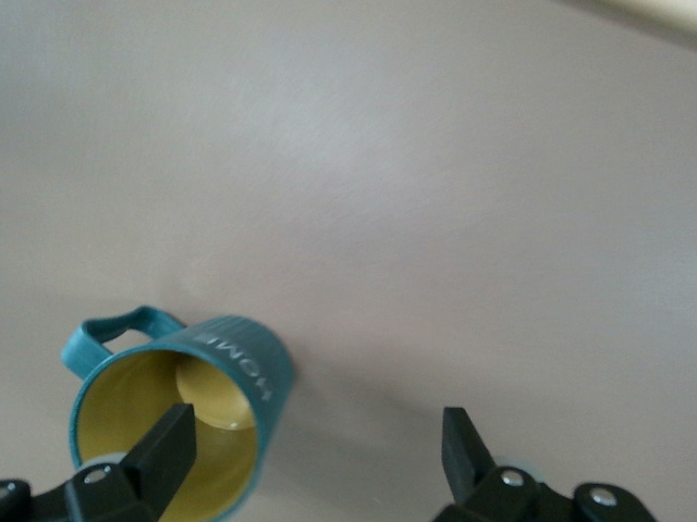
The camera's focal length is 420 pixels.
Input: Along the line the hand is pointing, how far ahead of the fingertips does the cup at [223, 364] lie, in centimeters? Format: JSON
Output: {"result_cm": 2.9}
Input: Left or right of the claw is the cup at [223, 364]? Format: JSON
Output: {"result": "left"}
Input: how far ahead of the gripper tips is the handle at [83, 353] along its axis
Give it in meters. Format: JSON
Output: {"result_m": 0.050}
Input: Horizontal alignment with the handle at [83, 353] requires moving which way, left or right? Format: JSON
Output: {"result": "left"}
